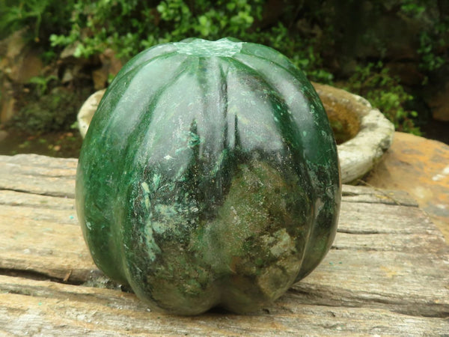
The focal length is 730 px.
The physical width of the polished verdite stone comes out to 13.8 cm.
